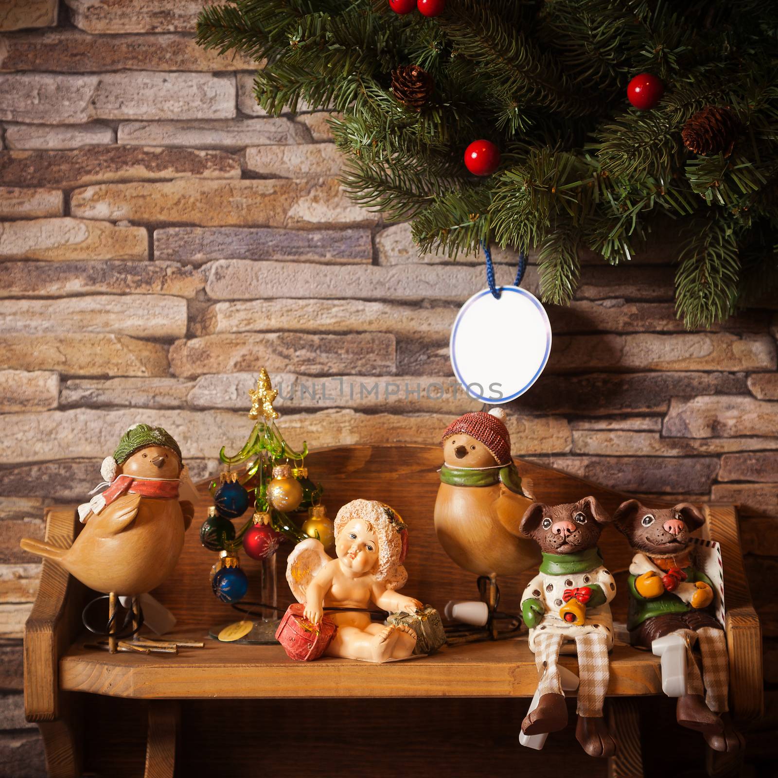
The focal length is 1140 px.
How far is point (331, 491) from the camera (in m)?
0.709
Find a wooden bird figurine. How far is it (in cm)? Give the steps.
Pixel: (129, 519)
Endpoints: (93, 589), (169, 435)
Span in pixels = √((169 − 93)² + (589 − 435)²) = 172 px
Actual span ≈ 9.5 cm
Distance = focal length × actual span ÷ span in pixels = 1140 × 9.5 ÷ 172 = 63.0 cm
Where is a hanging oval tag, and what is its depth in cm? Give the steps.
Pixel: (500, 344)
Endpoints: (482, 401), (517, 286)
Span in pixels = √((517 − 482)² + (401 − 286)²) = 120 px
Actual span ≈ 7.5 cm
Distance = focal length × actual span ÷ span in pixels = 1140 × 7.5 ÷ 120 = 71.2 cm
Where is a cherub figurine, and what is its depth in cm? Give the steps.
Pixel: (358, 582)
Endpoints: (348, 503), (369, 661)
Span in pixels = √((369 − 348)² + (661 − 503)²) = 159 px
Actual span ≈ 8.9 cm
Distance = focal length × actual span ÷ span in pixels = 1140 × 8.9 ÷ 159 = 63.8 cm
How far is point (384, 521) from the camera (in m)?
0.638
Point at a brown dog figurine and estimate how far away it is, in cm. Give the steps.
Pixel: (570, 618)
Endpoints: (565, 506), (586, 751)
Span in pixels = √((586 − 565)² + (751 − 506)²) = 246 px
Actual span ≈ 13.3 cm
Distance = focal length × actual span ÷ span in pixels = 1140 × 13.3 ÷ 246 = 61.6 cm
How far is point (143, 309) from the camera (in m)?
0.738
